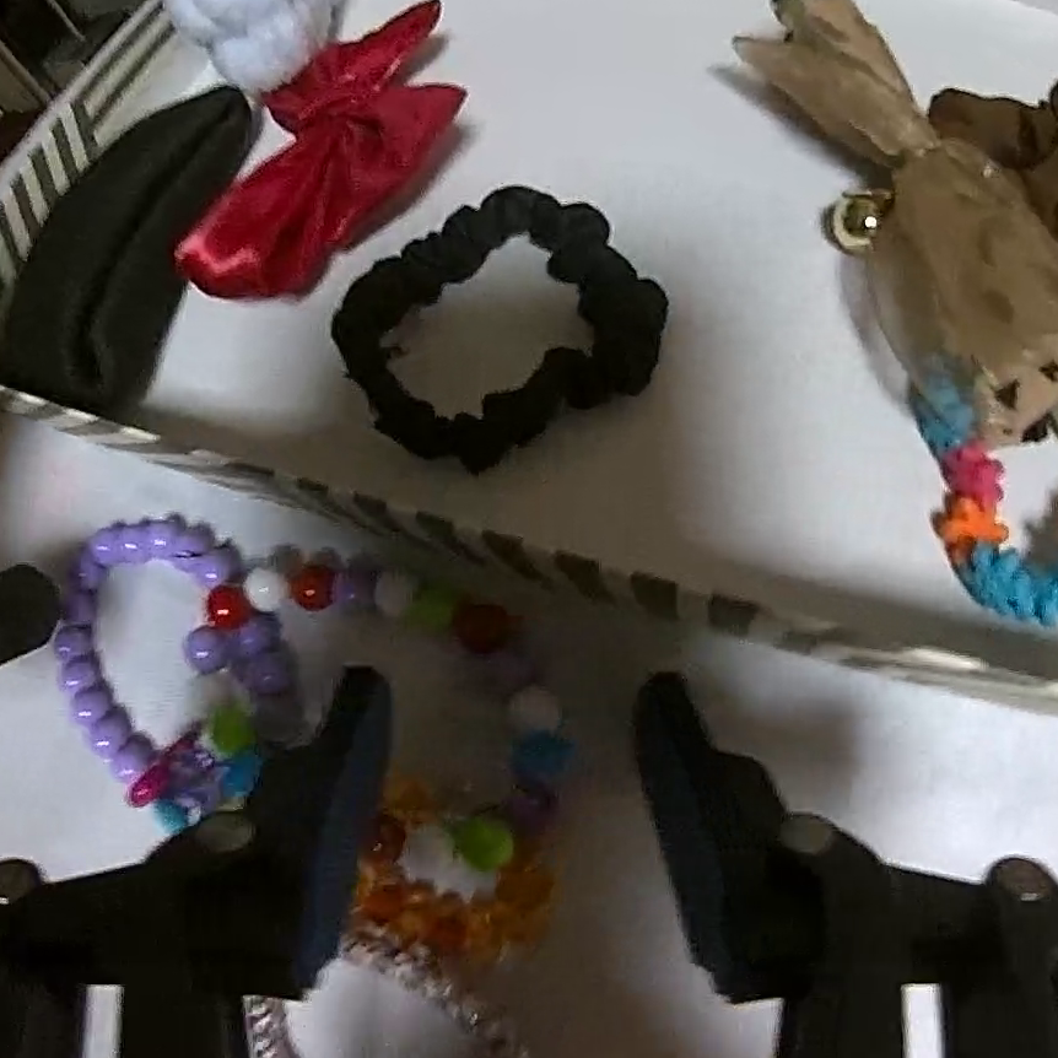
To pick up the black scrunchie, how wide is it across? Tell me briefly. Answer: Roughly 61mm.
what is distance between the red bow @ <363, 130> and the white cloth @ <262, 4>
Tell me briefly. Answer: roughly 64mm
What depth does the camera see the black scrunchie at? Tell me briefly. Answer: 145mm.
